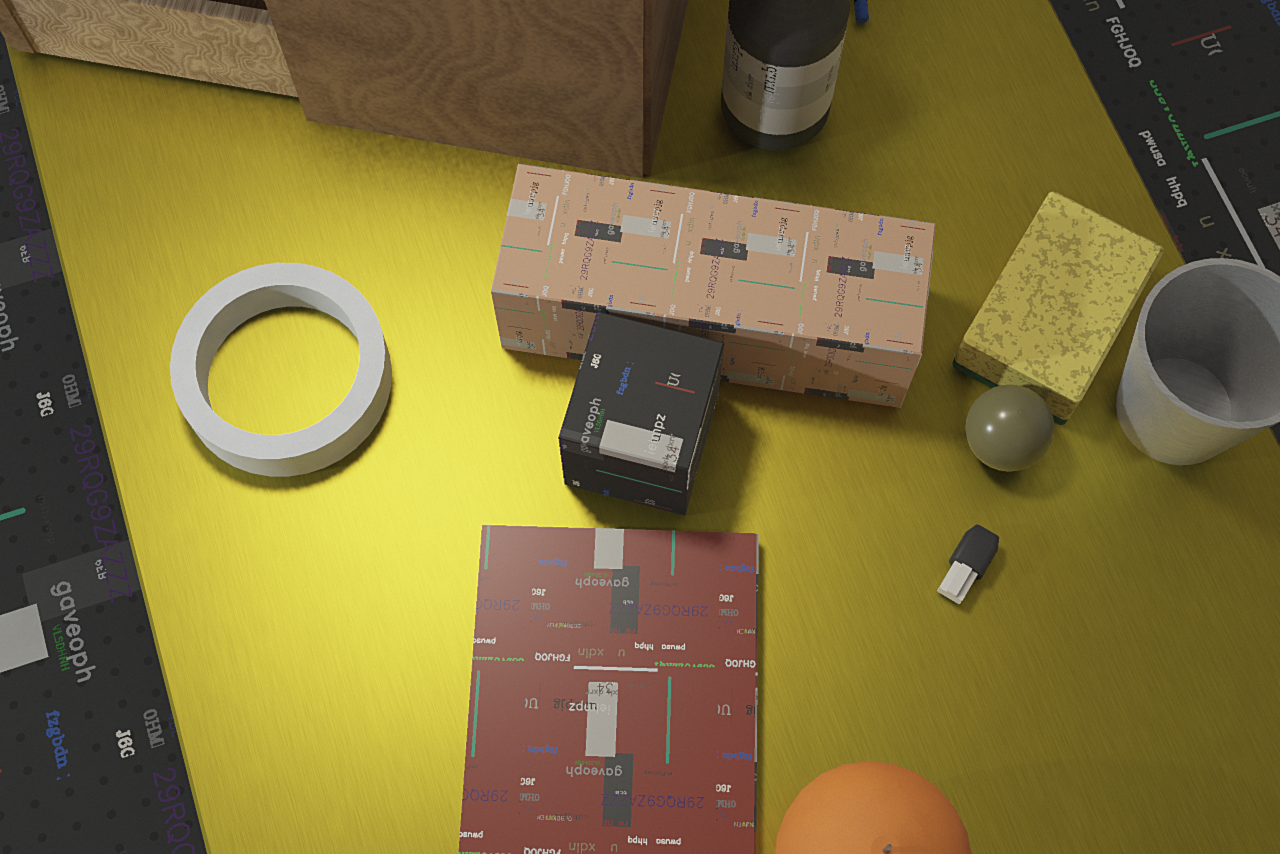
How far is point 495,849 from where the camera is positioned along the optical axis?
27.60 inches

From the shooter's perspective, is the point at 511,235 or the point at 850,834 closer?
the point at 850,834

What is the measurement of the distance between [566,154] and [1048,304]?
0.245 m

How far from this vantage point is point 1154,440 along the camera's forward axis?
0.754 meters

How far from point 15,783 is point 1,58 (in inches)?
31.42

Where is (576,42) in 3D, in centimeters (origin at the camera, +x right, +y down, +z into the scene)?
(-2.8, -16.9, 72.9)

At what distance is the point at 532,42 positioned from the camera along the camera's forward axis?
73.6 centimetres

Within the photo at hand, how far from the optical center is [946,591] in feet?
2.440

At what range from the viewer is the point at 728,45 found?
0.787 m

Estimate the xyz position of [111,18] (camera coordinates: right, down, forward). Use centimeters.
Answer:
(-25.7, -19.8, 80.5)

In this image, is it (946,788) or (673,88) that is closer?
(946,788)

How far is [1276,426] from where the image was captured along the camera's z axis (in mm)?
1671

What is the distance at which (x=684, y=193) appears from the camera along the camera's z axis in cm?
75.4

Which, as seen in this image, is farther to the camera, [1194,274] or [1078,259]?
[1078,259]

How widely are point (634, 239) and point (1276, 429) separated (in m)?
1.129

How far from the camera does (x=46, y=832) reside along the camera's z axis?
1525 mm

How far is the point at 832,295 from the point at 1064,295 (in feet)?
0.385
